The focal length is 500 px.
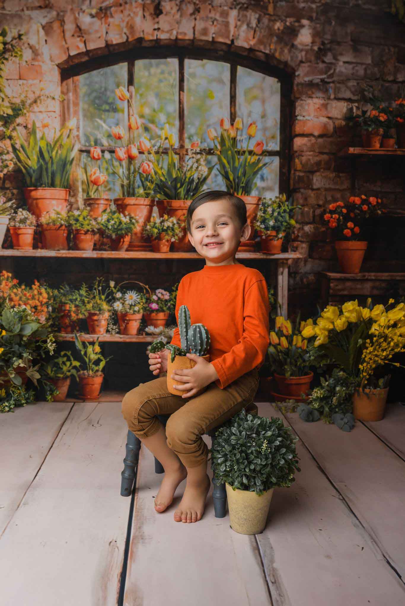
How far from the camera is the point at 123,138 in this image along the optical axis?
305cm

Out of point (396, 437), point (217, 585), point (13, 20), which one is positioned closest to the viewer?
point (217, 585)

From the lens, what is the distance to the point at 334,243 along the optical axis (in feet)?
10.3

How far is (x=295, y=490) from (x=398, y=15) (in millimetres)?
2797

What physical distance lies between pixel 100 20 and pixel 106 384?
2190 mm

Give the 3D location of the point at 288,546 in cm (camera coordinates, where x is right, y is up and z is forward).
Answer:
(26, -75, 154)

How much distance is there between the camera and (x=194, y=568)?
1.43 m

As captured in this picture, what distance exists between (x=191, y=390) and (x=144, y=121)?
2.00 meters

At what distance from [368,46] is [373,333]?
1775 millimetres

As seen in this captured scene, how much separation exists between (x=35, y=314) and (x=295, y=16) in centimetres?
239

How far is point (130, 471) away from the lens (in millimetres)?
1839

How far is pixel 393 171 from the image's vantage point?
314 cm

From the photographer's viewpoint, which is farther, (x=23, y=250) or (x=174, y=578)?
(x=23, y=250)

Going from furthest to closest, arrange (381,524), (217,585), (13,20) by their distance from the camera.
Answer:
(13,20) > (381,524) > (217,585)

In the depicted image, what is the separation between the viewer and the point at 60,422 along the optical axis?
262 cm

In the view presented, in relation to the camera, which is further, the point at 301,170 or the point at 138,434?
the point at 301,170

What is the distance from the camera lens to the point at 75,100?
3041 mm

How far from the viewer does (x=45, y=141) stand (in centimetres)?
299

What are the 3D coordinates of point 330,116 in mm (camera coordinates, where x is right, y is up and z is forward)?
(787, 1148, 3070)

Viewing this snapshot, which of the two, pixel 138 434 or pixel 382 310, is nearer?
pixel 138 434

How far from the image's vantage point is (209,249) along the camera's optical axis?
5.83ft

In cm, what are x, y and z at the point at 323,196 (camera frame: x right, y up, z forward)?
(76, 67, 312)

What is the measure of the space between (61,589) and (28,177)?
2.35 m
